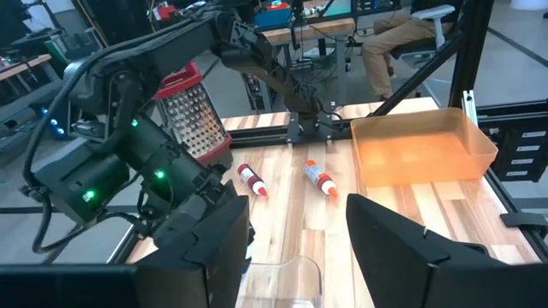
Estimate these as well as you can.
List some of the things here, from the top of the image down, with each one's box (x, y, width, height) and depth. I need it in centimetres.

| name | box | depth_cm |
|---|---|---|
| office chair | [390, 5, 72, 63] | 208.7 |
| blue plastic box | [254, 9, 37, 19] | 212.1 |
| clear plastic container | [351, 108, 146, 79] | 65.8 |
| white bottle with orange cap | [304, 160, 34, 37] | 64.1 |
| clear plastic container | [235, 257, 87, 51] | 46.6 |

